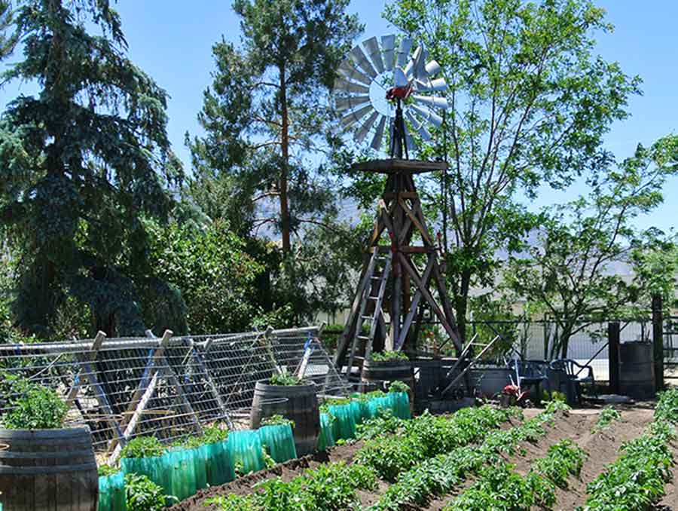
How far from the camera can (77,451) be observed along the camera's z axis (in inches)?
263

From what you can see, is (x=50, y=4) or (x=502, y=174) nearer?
(x=50, y=4)

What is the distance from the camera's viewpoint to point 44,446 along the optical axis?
6.57m

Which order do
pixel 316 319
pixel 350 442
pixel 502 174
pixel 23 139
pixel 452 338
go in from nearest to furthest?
pixel 350 442
pixel 23 139
pixel 452 338
pixel 502 174
pixel 316 319

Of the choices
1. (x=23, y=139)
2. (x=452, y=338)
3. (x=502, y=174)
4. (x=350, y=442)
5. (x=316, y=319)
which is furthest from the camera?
(x=316, y=319)

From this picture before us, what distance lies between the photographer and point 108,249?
55.0 feet

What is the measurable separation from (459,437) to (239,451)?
3.69 meters

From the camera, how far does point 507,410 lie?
14.8 m

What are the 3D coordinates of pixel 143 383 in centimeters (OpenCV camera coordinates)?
(-223, 146, 998)

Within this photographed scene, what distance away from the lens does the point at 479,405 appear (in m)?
17.7

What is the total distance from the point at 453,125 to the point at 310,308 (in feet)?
20.8

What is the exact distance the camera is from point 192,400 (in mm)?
11656

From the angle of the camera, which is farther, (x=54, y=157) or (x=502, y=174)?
(x=502, y=174)

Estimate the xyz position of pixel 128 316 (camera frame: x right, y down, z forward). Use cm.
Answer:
(-385, 112, 1599)

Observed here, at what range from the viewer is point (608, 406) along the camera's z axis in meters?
17.6

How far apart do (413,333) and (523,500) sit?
448 inches

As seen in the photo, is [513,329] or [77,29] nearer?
[77,29]

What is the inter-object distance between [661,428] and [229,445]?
24.5 feet

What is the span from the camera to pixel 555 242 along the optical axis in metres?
22.2

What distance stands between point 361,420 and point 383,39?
29.8 ft

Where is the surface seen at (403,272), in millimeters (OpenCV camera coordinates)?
(1366, 359, 18531)

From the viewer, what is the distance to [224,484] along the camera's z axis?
856cm

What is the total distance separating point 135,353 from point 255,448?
10.3 feet
